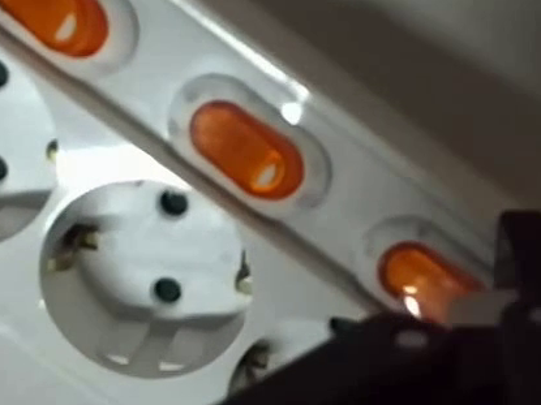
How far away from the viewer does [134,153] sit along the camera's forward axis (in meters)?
0.17

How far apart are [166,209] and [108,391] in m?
0.04

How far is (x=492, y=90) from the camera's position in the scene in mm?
197

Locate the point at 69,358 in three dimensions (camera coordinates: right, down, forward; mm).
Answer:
(-38, 30, 188)

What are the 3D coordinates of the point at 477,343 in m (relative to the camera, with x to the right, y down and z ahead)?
(0.028, 0.019, 0.129)

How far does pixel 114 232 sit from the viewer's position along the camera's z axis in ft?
0.65

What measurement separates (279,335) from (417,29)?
6.9 cm

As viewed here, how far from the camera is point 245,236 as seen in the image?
17.5 cm

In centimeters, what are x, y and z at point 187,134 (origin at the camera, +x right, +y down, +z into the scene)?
(-1.5, -1.2, 17.3)

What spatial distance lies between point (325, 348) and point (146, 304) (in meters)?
0.09

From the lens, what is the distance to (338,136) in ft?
0.56

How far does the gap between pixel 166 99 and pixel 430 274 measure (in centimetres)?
5.7

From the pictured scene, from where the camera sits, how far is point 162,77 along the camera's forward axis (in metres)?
0.17

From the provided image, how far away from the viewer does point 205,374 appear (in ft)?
0.61

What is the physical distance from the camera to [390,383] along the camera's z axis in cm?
11.1

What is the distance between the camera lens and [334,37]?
0.20 metres

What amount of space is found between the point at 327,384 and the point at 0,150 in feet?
0.35

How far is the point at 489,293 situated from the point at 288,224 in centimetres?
4.0

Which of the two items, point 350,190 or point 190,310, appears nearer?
point 350,190
